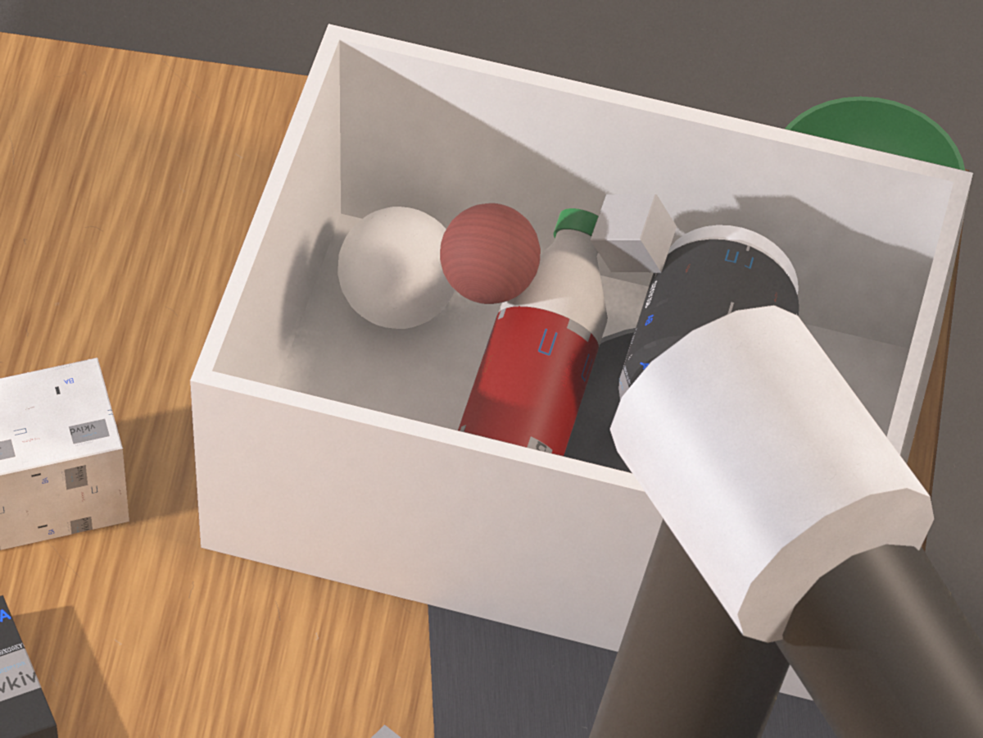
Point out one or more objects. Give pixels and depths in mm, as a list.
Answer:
- block [633,233]: 2233 mm

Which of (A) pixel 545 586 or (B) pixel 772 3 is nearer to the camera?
(A) pixel 545 586

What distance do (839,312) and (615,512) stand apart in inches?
11.41

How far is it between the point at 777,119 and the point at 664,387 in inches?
72.92

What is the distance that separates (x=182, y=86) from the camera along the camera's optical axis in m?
2.478

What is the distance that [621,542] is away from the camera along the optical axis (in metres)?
2.159

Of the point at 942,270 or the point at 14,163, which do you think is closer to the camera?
the point at 942,270

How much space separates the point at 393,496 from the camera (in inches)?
85.99

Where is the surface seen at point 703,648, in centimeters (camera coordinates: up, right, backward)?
(-11.8, 8.9, -167.2)

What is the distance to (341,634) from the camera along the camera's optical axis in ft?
7.400

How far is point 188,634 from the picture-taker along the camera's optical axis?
2.253 meters

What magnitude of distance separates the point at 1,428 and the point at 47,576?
96 mm

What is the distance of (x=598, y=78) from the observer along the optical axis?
11.365 ft

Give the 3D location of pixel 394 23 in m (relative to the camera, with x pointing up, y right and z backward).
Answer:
(0.304, -0.086, -3.493)

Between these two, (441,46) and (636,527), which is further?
(441,46)

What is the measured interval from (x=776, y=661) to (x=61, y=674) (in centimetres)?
65.9

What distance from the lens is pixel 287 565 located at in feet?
7.463

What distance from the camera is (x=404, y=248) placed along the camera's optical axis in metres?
2.319
